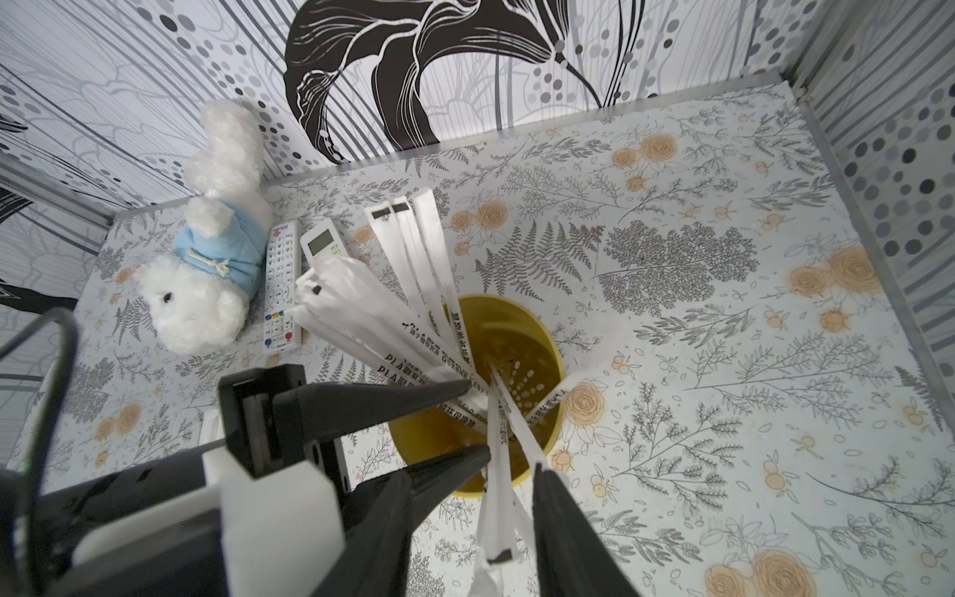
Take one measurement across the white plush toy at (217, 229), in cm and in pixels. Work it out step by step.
Real size: about 28.5 cm
Edges: (169, 348), (258, 130)
Size in the image = sqrt((258 - 169)^2 + (348 - 130)^2) = 235 px
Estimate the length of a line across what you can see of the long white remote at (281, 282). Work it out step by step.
Real size: about 17.8 cm
Edges: (281, 351), (282, 223)
Size in the image = sqrt((282 - 281)^2 + (351 - 223)^2) = 128 px
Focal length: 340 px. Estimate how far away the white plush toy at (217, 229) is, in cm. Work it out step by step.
Depth = focal length * real size / size in the image = 340 * 28.5 / 235 = 41.2 cm
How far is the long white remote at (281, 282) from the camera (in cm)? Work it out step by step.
Depth = focal length * real size / size in the image = 340 * 17.8 / 128 = 47.3 cm
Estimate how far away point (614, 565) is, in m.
0.063
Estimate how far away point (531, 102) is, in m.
0.466
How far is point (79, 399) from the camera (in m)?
0.503
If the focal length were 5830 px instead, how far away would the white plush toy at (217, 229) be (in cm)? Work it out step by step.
Depth = focal length * real size / size in the image = 5830 * 28.5 / 235 = 707.0 cm
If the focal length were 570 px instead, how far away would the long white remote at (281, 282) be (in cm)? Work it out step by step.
Depth = focal length * real size / size in the image = 570 * 17.8 / 128 = 79.3 cm
